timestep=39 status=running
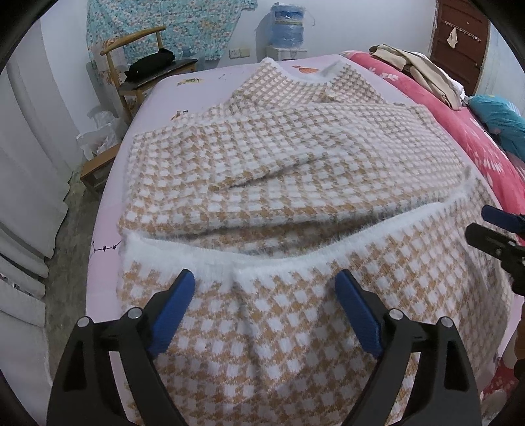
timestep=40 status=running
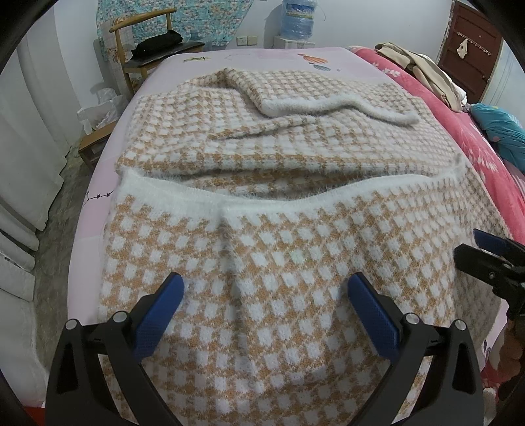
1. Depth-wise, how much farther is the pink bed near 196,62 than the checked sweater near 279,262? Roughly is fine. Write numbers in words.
Twenty-three centimetres.
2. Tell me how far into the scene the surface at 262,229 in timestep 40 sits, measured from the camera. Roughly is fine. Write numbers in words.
Eleven centimetres.
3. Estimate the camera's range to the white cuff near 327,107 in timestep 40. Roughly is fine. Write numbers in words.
Sixteen centimetres.
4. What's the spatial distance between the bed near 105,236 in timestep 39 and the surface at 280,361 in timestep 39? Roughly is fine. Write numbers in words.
Nineteen centimetres.
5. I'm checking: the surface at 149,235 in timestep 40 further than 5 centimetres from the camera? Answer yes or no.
Yes.
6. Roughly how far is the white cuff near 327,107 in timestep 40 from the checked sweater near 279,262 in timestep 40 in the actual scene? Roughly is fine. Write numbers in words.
Fifteen centimetres.
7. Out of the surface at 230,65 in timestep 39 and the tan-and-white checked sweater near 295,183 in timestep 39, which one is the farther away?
The surface at 230,65 in timestep 39.
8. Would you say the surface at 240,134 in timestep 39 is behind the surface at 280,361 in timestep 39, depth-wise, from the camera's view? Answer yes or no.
Yes.
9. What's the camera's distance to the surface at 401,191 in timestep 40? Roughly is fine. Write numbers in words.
Twelve centimetres.
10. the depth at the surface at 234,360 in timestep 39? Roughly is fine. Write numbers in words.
Nine centimetres.
